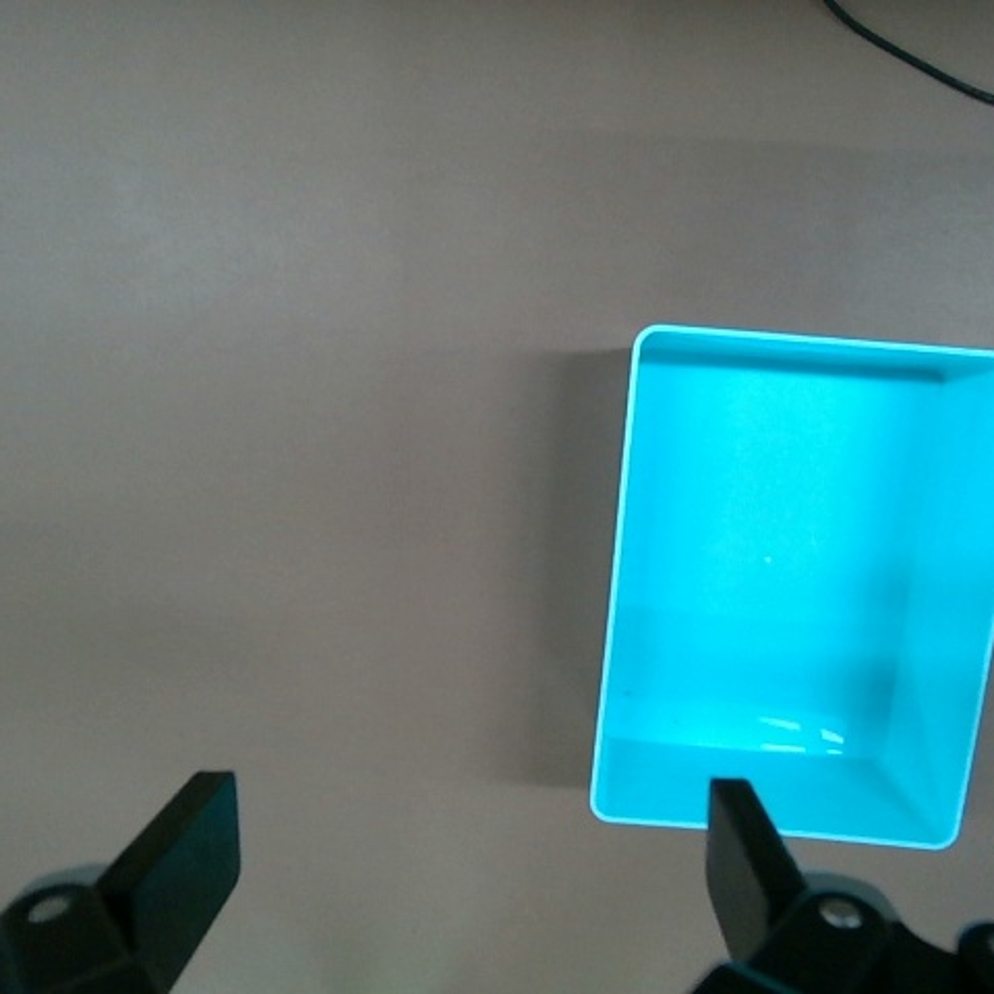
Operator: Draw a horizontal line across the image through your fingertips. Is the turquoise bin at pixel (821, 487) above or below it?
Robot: above
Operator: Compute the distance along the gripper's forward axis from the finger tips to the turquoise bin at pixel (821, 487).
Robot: 39.3 centimetres
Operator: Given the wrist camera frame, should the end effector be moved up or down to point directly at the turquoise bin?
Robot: up
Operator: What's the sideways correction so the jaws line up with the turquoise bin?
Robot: right by 21.3 centimetres
